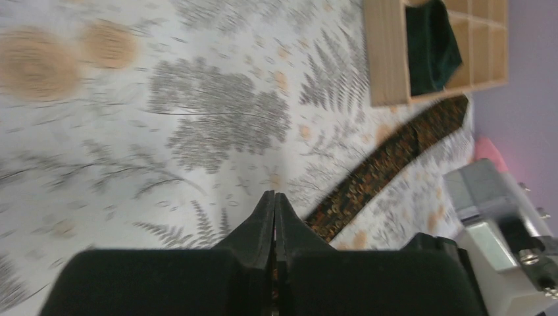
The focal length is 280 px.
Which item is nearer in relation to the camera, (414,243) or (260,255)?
(260,255)

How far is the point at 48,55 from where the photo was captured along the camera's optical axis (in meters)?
0.161

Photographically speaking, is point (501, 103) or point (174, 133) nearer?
point (174, 133)

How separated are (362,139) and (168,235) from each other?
25.3 centimetres

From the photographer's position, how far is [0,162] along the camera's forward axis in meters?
0.151

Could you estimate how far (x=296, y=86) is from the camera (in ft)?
0.930

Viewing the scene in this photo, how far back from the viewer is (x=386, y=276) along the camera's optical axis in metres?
0.032

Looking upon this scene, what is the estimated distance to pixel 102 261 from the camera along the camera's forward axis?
0.107 ft

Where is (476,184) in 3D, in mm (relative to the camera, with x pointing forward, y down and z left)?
(133, 11, -93)

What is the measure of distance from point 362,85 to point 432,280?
1.153 ft

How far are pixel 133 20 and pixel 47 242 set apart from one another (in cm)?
14.9

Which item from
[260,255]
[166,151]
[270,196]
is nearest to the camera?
[260,255]

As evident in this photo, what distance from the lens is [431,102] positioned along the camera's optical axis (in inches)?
18.96

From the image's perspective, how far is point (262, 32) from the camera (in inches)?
10.01

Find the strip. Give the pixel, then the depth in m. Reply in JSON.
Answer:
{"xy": [388, 158], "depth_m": 0.385}

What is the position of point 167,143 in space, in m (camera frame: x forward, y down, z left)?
(0.206, -0.013, 0.082)

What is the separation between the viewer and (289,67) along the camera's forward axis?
27.7 centimetres

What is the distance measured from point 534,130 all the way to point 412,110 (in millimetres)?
377
